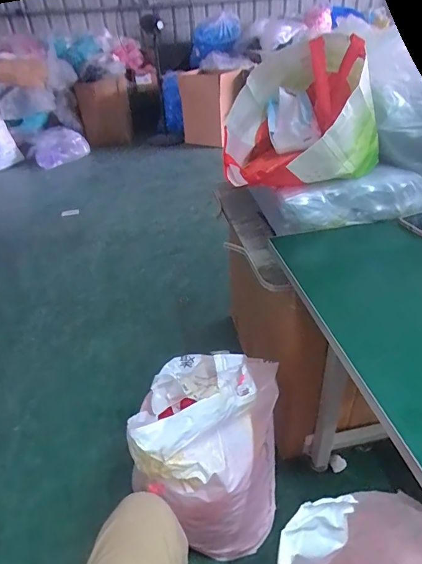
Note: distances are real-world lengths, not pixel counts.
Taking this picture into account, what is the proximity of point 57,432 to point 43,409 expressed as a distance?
0.146 meters

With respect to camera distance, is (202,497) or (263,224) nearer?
(202,497)

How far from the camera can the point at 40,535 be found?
1.124 m

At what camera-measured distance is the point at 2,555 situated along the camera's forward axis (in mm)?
1104

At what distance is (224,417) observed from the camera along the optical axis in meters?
0.745

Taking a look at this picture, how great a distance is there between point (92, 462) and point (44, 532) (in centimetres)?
23.1

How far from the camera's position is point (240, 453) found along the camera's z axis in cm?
81.7

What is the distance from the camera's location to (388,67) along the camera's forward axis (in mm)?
796

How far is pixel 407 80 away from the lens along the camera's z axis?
78.1 centimetres

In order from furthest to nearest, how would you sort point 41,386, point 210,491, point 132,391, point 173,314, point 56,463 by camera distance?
point 173,314 → point 41,386 → point 132,391 → point 56,463 → point 210,491

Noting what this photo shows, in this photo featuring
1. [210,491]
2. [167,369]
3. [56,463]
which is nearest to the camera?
[210,491]

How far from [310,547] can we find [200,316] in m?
1.637

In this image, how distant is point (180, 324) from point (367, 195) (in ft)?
4.176

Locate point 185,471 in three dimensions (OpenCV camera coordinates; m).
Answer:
(-0.048, 0.361, 0.741)

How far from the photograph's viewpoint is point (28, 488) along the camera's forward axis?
127.6 cm

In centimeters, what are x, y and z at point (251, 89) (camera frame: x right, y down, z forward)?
(8.6, -40.6, 82.1)

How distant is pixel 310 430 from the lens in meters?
1.137

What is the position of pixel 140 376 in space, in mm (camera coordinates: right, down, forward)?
(-277, 376, 1541)

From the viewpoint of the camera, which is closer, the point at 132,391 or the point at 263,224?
the point at 263,224

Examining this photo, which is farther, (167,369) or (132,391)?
(132,391)

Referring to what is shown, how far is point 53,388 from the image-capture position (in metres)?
1.619

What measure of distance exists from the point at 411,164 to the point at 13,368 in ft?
5.686

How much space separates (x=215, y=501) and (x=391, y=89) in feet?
2.982
